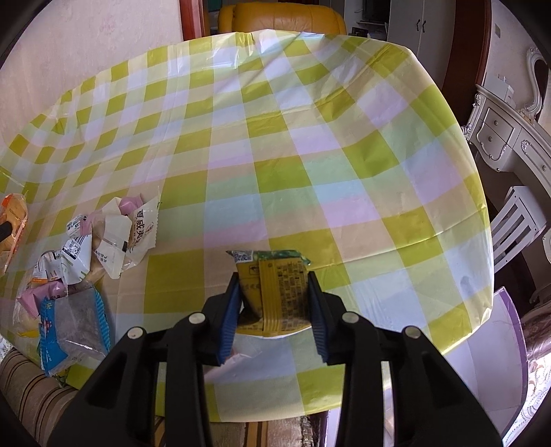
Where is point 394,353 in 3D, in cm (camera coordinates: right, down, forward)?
(4.7, 4.9, 6.2)

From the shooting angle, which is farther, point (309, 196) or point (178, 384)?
point (309, 196)

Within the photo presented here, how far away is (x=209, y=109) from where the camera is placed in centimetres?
33.9

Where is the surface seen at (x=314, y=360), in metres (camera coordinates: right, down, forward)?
(0.027, 0.091, 0.122)

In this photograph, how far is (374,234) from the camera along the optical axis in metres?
0.182

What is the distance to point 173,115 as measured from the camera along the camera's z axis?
339mm

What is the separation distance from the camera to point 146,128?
1.072 ft

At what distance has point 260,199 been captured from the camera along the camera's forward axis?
0.211 metres

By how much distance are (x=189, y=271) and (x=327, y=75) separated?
36.6cm

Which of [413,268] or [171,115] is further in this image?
[171,115]

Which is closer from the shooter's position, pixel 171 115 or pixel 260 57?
pixel 171 115

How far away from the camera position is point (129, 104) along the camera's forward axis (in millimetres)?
349

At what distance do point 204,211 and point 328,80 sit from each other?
0.971 feet

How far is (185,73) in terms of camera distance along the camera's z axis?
368 mm

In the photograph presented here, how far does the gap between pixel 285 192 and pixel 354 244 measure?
0.087 metres

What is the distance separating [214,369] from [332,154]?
0.255 m

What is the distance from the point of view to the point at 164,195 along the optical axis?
220 mm
